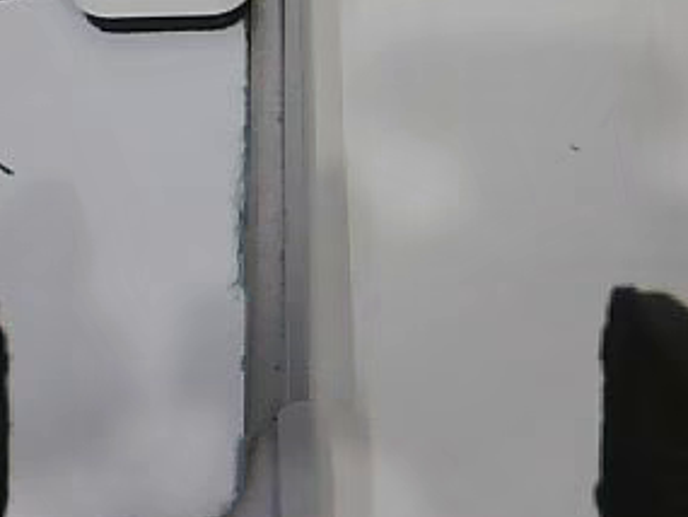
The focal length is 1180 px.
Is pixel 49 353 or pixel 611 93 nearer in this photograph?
pixel 49 353

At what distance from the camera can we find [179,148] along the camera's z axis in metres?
0.35

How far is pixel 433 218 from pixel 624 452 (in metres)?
0.23

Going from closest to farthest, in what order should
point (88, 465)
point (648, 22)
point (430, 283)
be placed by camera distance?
point (88, 465) → point (430, 283) → point (648, 22)

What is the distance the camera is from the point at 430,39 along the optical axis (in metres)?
0.38

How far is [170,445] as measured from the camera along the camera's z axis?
0.31 meters

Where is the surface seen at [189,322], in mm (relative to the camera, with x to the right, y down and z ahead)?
(-42, 17, 323)

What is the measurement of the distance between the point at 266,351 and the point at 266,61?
0.10 metres

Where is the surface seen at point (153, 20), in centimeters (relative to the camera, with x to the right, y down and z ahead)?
(-6.0, -7.4, 36.5)

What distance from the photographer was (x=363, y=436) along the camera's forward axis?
1.047 feet

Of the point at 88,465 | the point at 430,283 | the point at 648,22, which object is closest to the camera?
the point at 88,465

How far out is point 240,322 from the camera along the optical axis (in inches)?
12.71

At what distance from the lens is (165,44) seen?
0.37 m

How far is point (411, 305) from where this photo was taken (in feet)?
1.10

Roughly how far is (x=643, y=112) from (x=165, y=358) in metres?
0.17

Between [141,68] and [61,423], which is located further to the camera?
[141,68]

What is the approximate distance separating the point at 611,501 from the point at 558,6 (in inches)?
11.49

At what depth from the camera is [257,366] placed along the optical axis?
1.023 feet

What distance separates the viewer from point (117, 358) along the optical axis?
0.32 metres

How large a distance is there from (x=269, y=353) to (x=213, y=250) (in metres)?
0.04

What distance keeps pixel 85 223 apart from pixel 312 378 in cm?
7.9

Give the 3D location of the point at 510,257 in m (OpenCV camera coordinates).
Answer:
(0.048, -0.001, 0.344)

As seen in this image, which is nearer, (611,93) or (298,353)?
(298,353)
